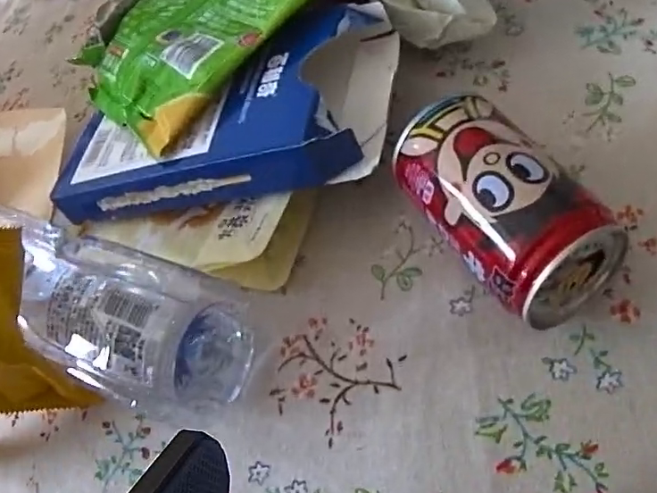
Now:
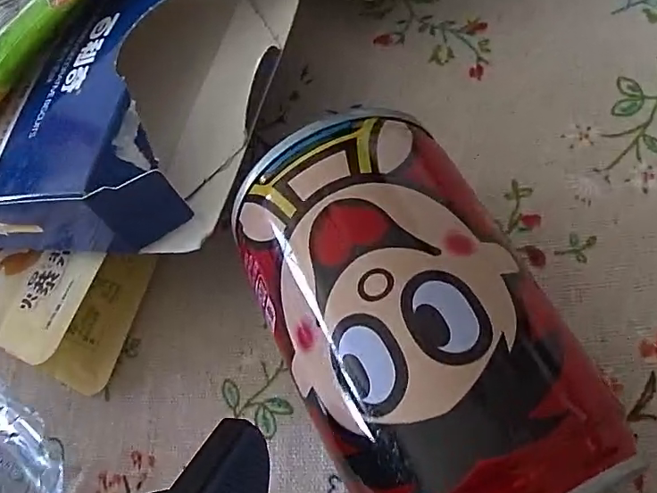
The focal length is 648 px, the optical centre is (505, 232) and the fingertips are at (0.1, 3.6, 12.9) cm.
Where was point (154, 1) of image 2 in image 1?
[316, 44]
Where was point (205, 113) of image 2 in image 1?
[356, 107]
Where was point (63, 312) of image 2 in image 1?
[264, 231]
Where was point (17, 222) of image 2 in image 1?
[228, 176]
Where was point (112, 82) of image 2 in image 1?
[302, 86]
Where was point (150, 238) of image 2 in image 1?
[337, 171]
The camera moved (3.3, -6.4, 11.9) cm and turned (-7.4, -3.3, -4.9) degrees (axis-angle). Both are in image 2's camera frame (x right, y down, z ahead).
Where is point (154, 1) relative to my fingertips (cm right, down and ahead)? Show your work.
Same point in image 1: (316, 44)
Lens distortion: too large to triangulate
Depth ~ 14.6 cm
Right of the camera ~ -9.3 cm
Down from the camera ~ -6.2 cm
From the fingertips = (right, down, depth) - fingertips = (-9.3, -6.2, 14.6) - (0.1, 3.6, 12.9) = (-9.4, -9.8, 1.7) cm
Between the fingers? no
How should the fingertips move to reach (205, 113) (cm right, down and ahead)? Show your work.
Same point in image 1: (356, 107)
Lens distortion: too large to triangulate
Depth ~ 14.1 cm
Right of the camera ~ -7.2 cm
Down from the camera ~ -2.8 cm
From the fingertips = (right, down, depth) - fingertips = (-7.2, -2.8, 14.1) - (0.1, 3.6, 12.9) = (-7.3, -6.4, 1.2) cm
Between the fingers? no
